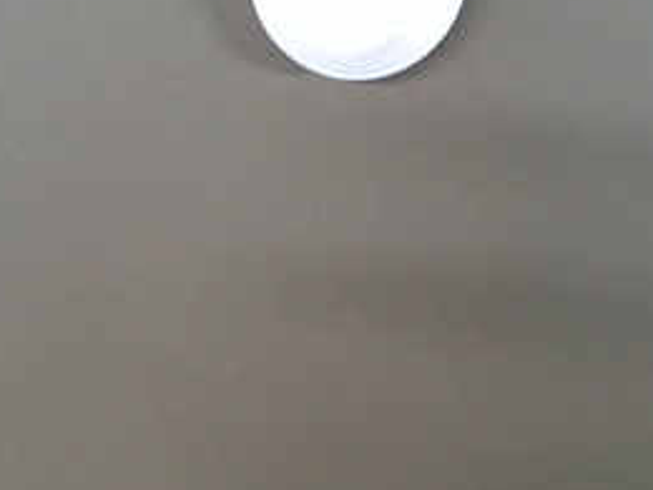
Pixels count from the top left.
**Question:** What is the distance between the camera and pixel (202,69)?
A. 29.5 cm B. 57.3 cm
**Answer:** B. 57.3 cm

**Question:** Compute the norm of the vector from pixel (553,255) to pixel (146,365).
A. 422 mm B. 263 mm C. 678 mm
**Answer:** B. 263 mm

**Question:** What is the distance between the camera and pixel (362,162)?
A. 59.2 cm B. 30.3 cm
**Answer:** A. 59.2 cm

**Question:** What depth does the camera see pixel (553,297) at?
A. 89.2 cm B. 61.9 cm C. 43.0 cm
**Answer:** B. 61.9 cm

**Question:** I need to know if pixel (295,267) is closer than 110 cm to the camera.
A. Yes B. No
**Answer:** A. Yes

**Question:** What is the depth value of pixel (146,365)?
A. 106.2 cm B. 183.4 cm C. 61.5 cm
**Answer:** C. 61.5 cm

